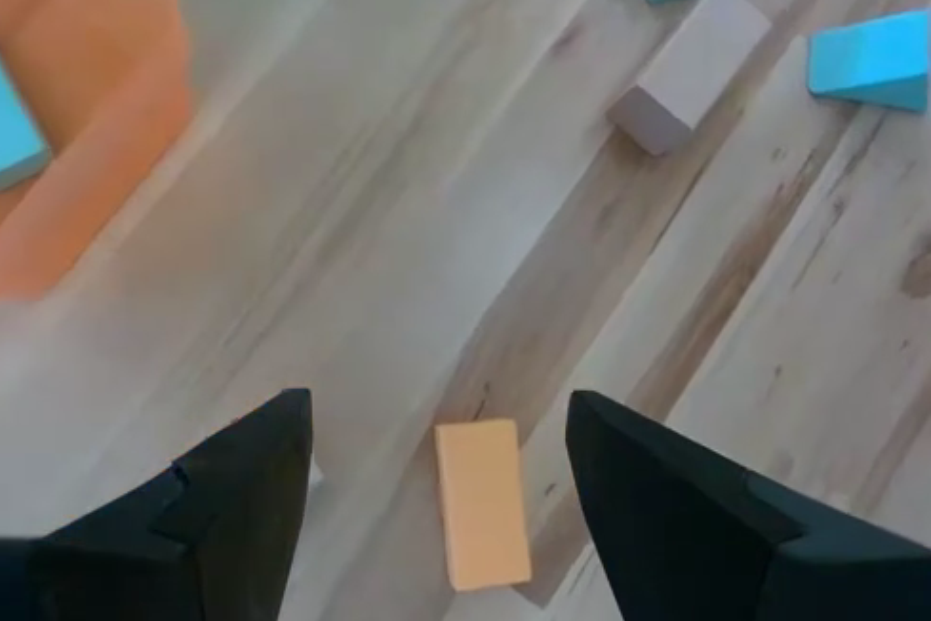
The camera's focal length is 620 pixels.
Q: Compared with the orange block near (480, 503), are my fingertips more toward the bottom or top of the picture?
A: Top
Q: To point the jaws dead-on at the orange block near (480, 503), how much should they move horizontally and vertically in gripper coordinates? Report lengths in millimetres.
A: Right by 22 mm; down by 90 mm
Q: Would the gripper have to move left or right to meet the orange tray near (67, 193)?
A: Left
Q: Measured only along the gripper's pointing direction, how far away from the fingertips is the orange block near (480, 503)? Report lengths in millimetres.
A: 97 mm
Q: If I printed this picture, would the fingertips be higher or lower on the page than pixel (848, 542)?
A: Higher
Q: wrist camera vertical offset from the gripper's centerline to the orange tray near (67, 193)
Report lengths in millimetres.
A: Up by 25 mm
